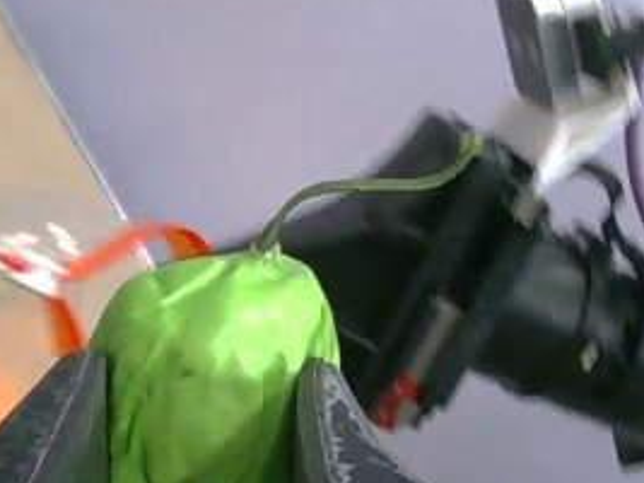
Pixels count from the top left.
What is the true 3D distance from the spot at pixel <61, 447> to the spot at pixel <283, 365>?
roughly 4.1 cm
What depth would a depth sensor at the camera report for the spot at pixel <305, 27>?
The spot at pixel <305, 27> sits about 77.9 cm away.
How far is the spot at pixel <27, 435> from me, looking through this camera?
That's 10.7 cm.
